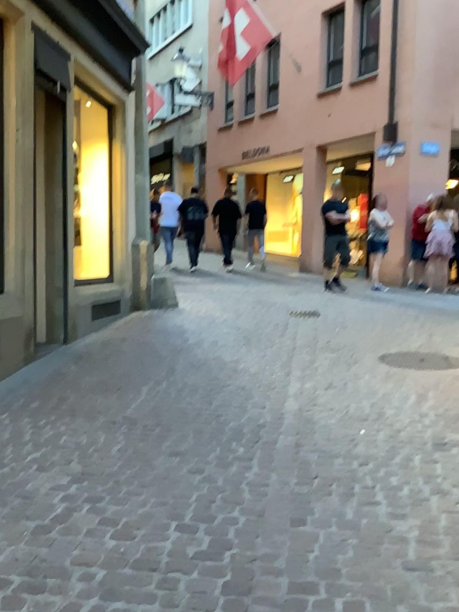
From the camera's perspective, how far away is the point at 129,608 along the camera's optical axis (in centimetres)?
227

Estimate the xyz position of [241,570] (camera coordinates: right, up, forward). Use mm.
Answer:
(41, -905, 2537)

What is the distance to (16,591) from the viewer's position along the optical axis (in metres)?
2.35

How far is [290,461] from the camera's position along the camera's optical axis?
364cm

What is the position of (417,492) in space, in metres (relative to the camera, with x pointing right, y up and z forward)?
(0.81, -0.81, 3.22)

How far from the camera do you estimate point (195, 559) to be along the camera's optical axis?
103 inches

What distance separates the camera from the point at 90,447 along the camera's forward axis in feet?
12.4

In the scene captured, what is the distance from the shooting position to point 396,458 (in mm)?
3666

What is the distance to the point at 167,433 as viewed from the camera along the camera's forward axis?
4.06 meters

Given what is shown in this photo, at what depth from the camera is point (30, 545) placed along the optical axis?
2670 mm

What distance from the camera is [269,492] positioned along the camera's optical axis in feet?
10.6
